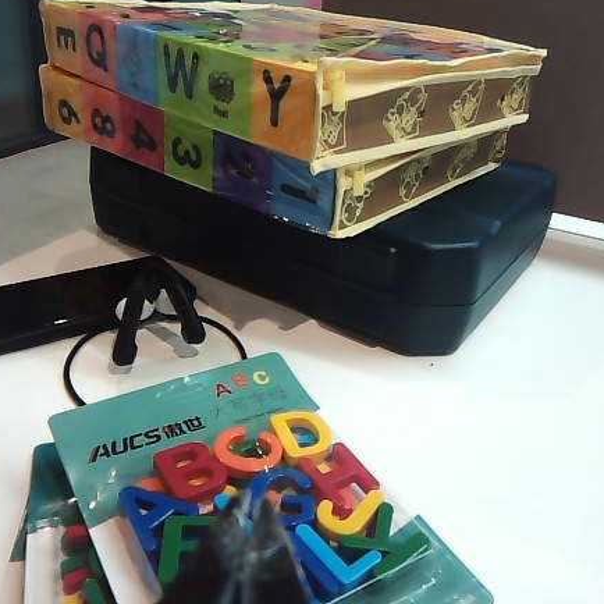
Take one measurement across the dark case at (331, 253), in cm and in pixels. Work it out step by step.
Real size ≈ 35.2 cm
Opposite edges: (139, 248), (532, 260)
Size in pixels = sqrt((532 - 139)^2 + (260 - 248)^2) = 393 px
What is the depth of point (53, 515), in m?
0.280
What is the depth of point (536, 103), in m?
0.668
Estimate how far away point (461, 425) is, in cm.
38.7
